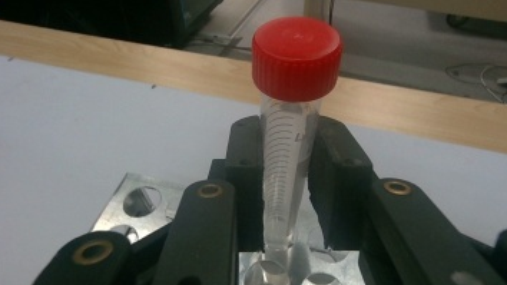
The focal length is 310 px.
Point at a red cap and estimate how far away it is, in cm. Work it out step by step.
Location: (295, 42)
Opposite edges: (252, 59), (340, 59)
Apparent size = 340 - 252 = 88 px
True size ~ 1.9 cm
Distance = focal length * true size / apparent size = 310 * 1.9 / 88 = 6.7 cm
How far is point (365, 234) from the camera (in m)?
0.08
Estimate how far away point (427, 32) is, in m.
1.80
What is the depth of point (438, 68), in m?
1.55
